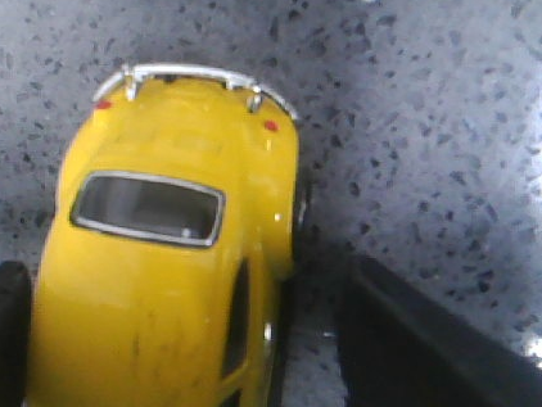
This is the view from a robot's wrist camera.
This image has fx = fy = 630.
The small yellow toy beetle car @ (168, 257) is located 24 mm from the end effector's fingertips.
